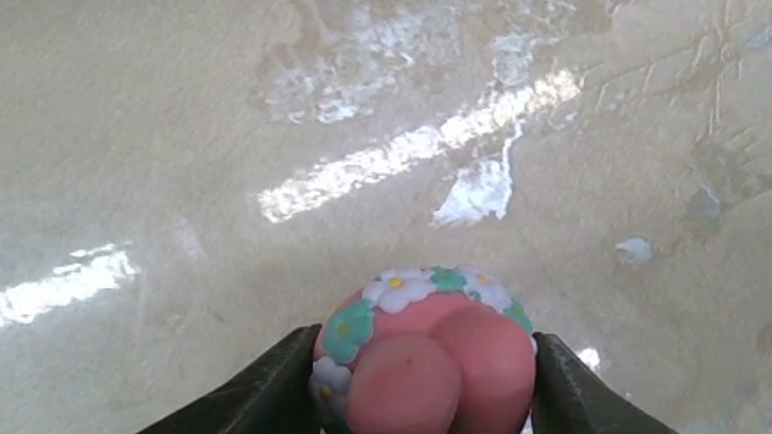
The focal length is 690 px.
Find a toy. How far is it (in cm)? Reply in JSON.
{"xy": [424, 359], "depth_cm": 10.3}
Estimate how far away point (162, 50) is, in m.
0.17
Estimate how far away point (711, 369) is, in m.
0.20
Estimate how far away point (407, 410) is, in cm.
10.1
